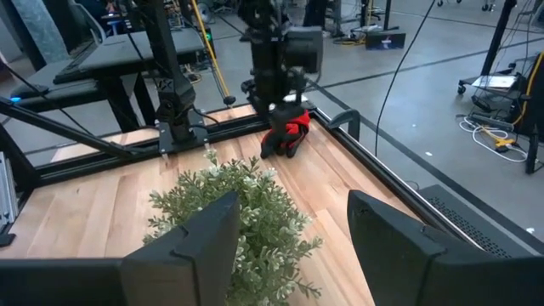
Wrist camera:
How far would the fingers have to move in a straight line to touch the plant?
It's 0.169 m.
